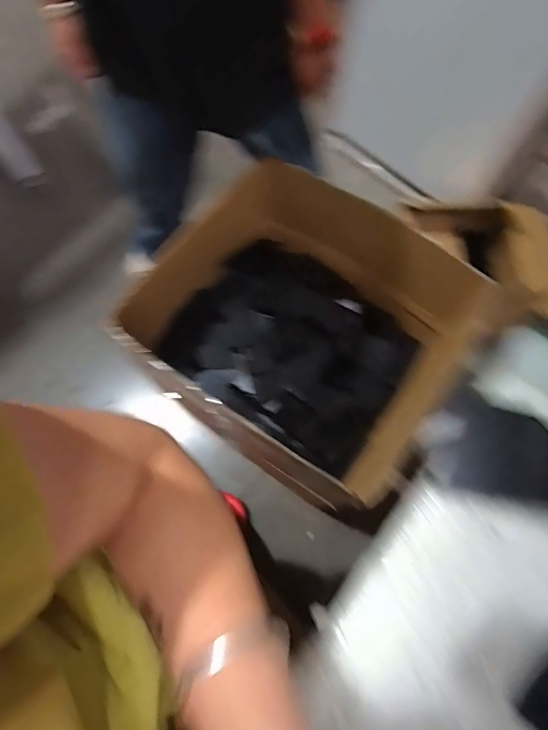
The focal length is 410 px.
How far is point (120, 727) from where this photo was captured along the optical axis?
267mm

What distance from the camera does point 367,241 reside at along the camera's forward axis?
0.854 meters

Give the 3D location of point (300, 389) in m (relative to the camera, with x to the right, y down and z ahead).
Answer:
(0.062, 0.055, 0.938)

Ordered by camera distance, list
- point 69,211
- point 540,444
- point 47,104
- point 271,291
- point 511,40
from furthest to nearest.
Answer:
point 69,211 > point 47,104 > point 511,40 > point 271,291 > point 540,444

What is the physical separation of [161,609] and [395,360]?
83.4 centimetres

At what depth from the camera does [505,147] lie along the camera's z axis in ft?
3.797

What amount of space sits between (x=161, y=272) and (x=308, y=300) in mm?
364

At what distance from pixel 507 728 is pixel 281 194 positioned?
2.511 feet

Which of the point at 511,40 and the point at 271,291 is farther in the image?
the point at 511,40

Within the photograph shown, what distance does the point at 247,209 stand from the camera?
77.8cm

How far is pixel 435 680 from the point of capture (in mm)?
271

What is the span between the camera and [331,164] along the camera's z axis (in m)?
1.265

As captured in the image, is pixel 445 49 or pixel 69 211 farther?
pixel 69 211

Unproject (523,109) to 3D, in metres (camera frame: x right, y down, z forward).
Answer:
(0.683, -0.699, 1.116)

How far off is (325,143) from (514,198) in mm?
594

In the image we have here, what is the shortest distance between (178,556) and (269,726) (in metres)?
0.084

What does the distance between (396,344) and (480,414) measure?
66.0cm

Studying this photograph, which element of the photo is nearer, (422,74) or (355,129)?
(422,74)

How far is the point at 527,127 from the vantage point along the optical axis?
111.3cm

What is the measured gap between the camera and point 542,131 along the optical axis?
108.4 cm

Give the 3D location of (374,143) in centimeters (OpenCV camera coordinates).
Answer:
(31.8, -70.3, 129.6)

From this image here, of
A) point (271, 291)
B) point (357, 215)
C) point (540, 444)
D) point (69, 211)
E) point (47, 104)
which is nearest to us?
point (540, 444)

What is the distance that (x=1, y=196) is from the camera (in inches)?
57.53
